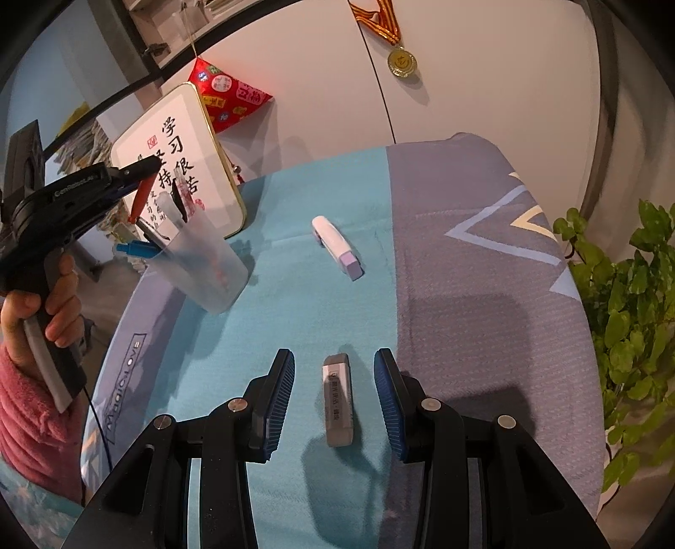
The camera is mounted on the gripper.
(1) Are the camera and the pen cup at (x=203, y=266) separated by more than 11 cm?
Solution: yes
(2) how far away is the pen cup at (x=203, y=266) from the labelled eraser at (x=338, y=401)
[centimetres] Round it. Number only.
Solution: 16
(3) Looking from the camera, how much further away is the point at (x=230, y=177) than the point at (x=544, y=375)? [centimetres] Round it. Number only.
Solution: 17
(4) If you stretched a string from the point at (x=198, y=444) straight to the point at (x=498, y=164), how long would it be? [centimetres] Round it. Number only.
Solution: 36
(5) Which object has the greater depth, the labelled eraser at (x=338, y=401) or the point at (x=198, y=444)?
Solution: labelled eraser at (x=338, y=401)
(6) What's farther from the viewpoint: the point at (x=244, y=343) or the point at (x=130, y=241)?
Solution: point at (x=244, y=343)
